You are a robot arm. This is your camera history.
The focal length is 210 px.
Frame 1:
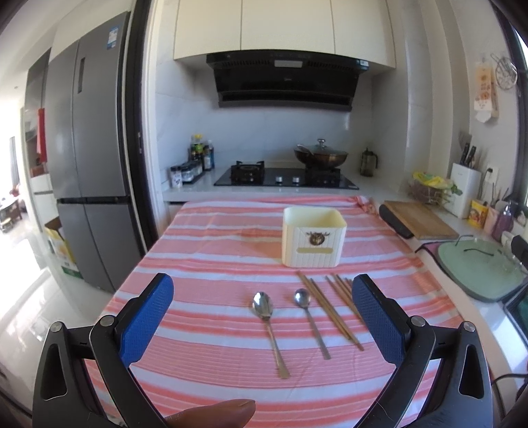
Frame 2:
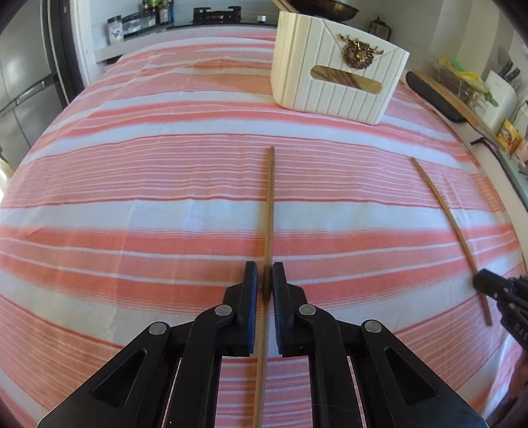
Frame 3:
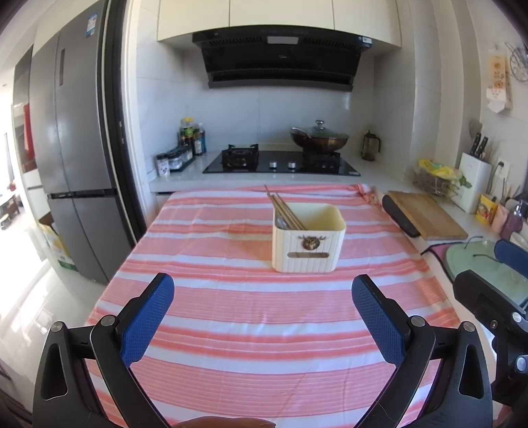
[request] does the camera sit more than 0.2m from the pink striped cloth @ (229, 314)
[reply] yes
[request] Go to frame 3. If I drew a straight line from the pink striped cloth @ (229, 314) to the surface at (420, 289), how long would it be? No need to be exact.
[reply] Estimated: 0.46m.
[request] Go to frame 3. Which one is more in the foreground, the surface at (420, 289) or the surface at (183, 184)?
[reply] Looks like the surface at (420, 289).
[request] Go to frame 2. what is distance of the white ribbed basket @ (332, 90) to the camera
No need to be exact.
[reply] Roughly 0.22m.
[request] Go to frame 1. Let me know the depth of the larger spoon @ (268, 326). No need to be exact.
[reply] Close to 0.38m.
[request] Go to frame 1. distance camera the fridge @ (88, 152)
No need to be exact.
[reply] About 0.84m.
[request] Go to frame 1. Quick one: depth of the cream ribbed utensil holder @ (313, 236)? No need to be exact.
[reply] Estimated at 0.51m.
